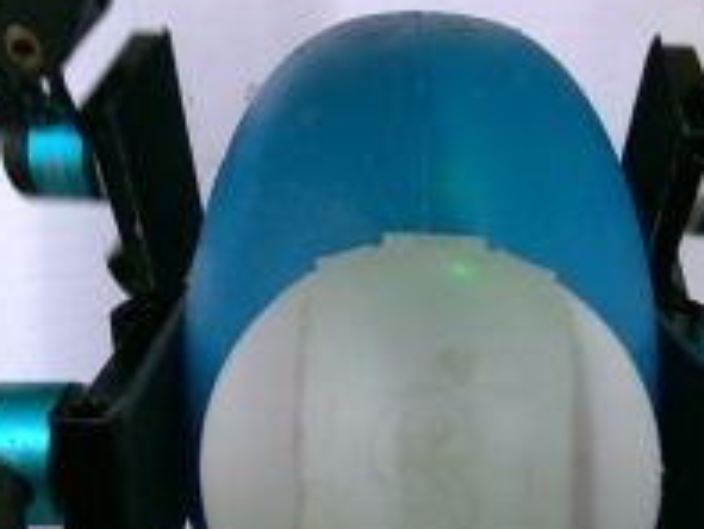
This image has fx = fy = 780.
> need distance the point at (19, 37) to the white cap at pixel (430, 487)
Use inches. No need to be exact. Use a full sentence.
As the crow flies, the point at (19, 37) to the white cap at pixel (430, 487) is 3 inches.
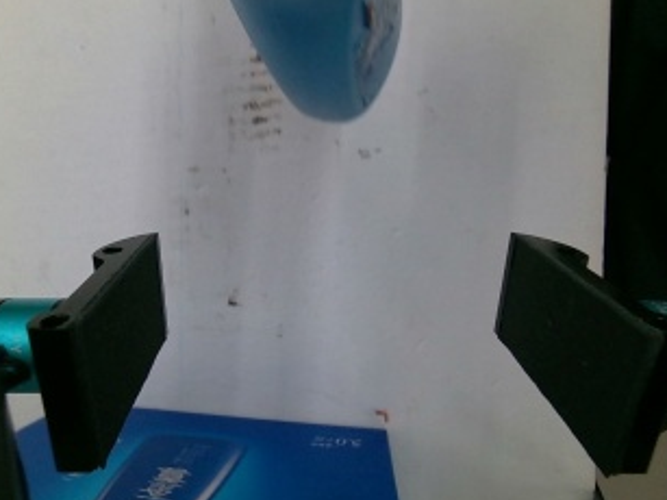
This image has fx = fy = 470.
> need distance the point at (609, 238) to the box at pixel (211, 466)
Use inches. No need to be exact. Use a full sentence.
As the crow flies, the point at (609, 238) to the box at pixel (211, 466) is 12 inches.
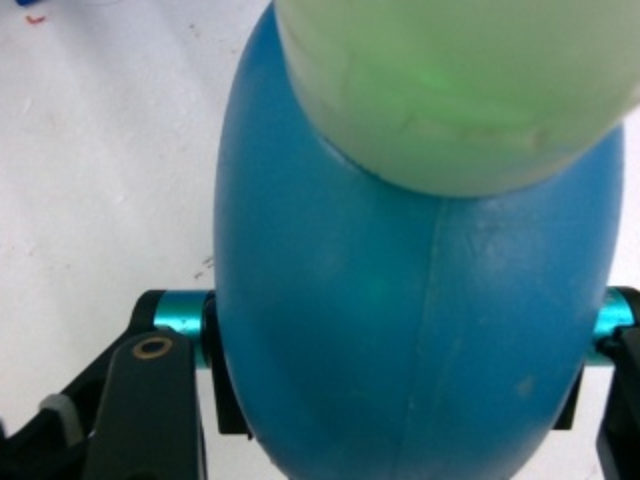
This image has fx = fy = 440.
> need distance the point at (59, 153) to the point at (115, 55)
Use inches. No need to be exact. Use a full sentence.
As the crow flies, the point at (59, 153) to the point at (115, 55) is 3 inches.
